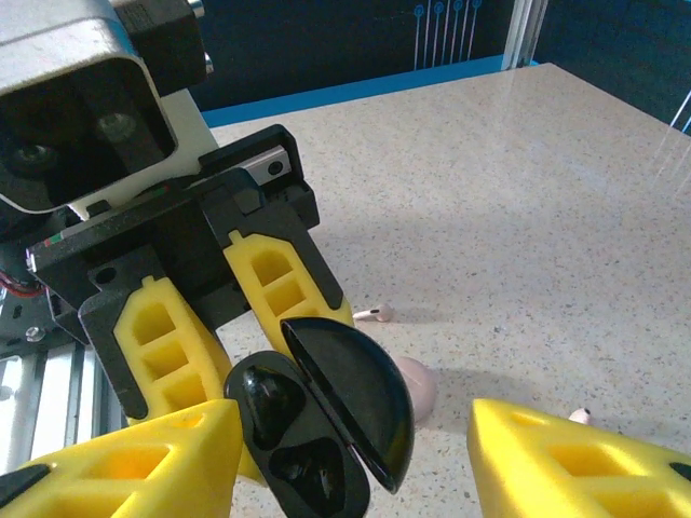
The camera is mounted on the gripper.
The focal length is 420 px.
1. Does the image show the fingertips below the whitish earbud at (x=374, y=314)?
Yes
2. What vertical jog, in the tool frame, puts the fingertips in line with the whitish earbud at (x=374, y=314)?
Down 0.126 m
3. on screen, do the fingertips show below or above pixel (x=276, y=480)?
Above
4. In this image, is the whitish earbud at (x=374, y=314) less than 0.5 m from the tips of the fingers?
Yes
